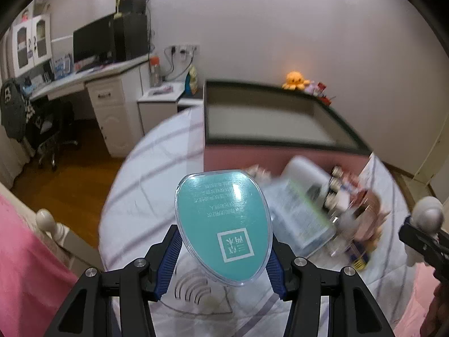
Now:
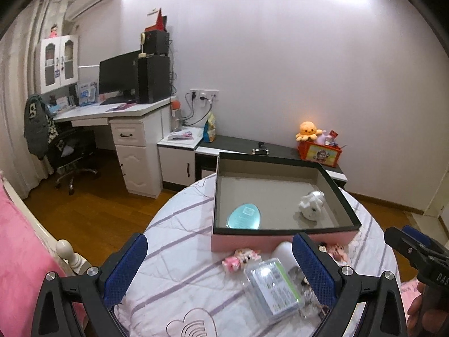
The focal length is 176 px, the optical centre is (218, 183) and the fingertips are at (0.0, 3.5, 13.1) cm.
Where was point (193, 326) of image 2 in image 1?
[190, 279]
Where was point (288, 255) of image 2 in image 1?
[304, 172]
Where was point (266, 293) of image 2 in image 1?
[287, 218]
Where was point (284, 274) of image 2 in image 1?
[303, 194]
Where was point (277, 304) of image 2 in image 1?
[304, 232]
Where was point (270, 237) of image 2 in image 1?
[277, 151]
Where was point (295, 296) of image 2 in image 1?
[322, 223]
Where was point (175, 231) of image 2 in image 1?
[158, 158]
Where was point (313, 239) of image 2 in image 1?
[325, 158]
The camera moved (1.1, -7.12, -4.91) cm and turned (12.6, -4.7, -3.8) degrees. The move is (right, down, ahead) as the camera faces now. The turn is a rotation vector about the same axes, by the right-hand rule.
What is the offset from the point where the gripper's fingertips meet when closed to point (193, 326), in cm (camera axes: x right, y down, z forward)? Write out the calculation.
In image 1: (190, 279)
Lens distortion: too large to triangulate
Estimated depth ≈ 16.6 cm
Right of the camera ≈ -3.2 cm
Down from the camera ≈ 18.2 cm
From the fingertips = (right, down, depth) - fingertips = (-3.2, 18.2, 16.6) - (0.0, 3.5, 13.1) = (-3.2, 14.7, 3.5) cm
If I closed now, would that point be between the fingertips? no
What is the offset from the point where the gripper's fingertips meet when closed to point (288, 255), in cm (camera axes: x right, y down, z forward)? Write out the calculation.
In image 1: (304, 172)
Lens distortion: too large to triangulate
Estimated depth ≈ 22.3 cm
Right of the camera ≈ 10.2 cm
Down from the camera ≈ 10.5 cm
From the fingertips = (right, down, depth) - fingertips = (10.2, 10.5, 22.3) - (0.0, 3.5, 13.1) = (10.2, 7.0, 9.2) cm
If I closed now, would that point be between the fingertips? no
